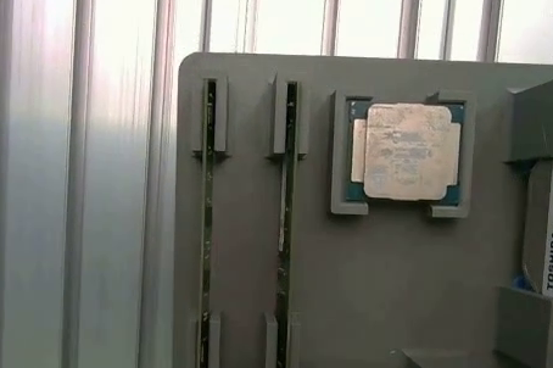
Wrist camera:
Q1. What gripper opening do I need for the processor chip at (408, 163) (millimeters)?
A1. Just about 48 millimeters.

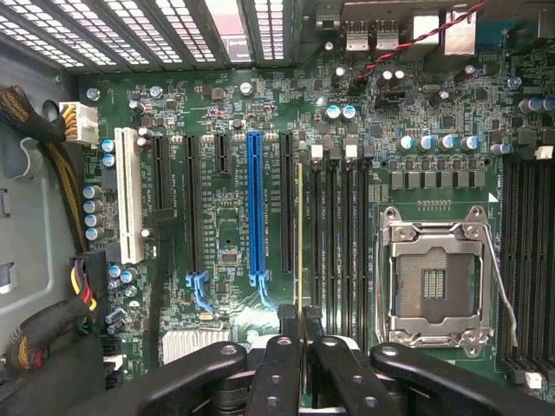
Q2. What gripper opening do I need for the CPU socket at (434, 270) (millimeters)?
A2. Just about 77 millimeters.

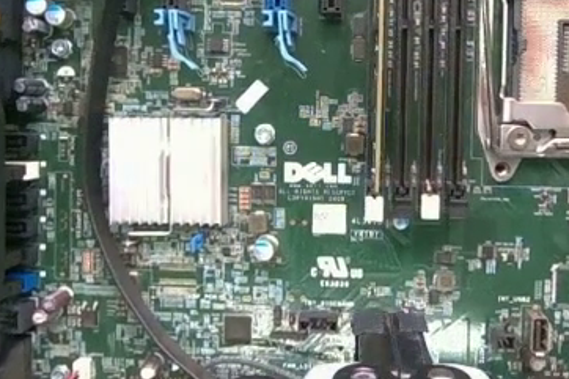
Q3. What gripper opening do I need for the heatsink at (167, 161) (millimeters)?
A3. Just about 46 millimeters.

